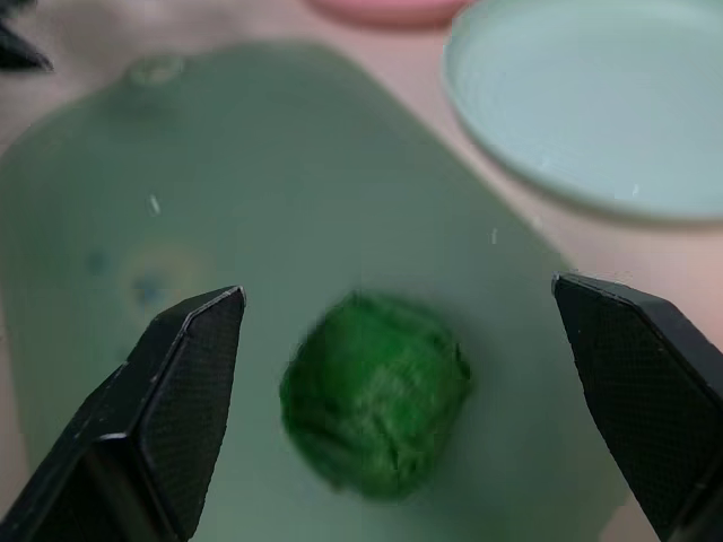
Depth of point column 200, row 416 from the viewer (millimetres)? Somewhere near 72 millimetres.
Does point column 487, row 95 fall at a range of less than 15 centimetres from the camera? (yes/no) No.
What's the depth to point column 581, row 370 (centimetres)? Its depth is about 8.9 centimetres.
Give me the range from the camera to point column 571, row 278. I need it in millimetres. Around 94 millimetres.
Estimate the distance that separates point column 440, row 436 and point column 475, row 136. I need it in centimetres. I'd say 16.9 centimetres.
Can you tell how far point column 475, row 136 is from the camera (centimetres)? Looks like 23.2 centimetres.
